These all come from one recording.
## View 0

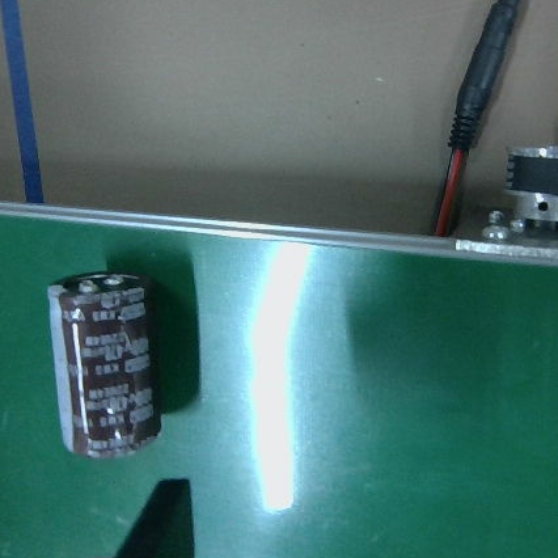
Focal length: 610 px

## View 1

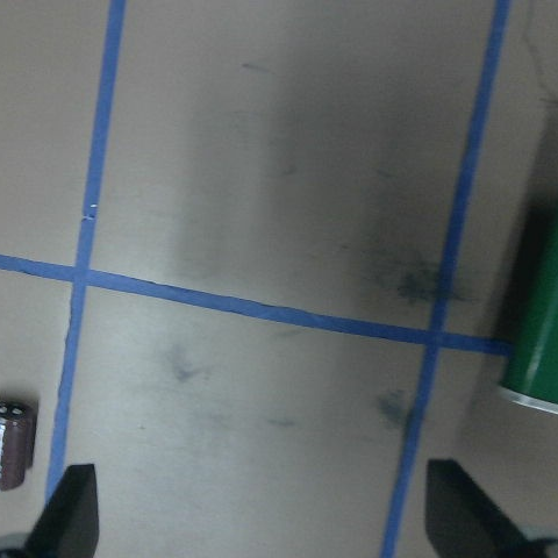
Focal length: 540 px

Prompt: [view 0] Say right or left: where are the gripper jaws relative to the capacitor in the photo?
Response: right

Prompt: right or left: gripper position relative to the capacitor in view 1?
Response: right

